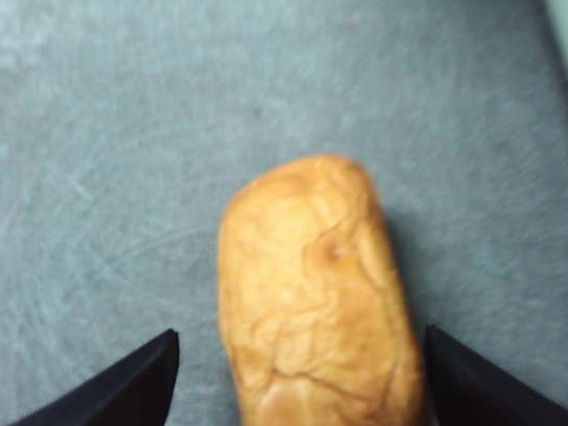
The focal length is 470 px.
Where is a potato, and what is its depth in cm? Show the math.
Position in the image: (319, 327)
Endpoints: (225, 349), (407, 311)
Span in pixels = sqrt((407 - 225)^2 + (349 - 311)^2) = 186 px
Actual span ≈ 4.3 cm
Distance from the camera = focal length * actual span / span in pixels = 470 * 4.3 / 186 = 10.9 cm
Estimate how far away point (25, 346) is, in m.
0.152
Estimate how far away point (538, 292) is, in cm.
15.4
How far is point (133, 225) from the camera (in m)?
0.163
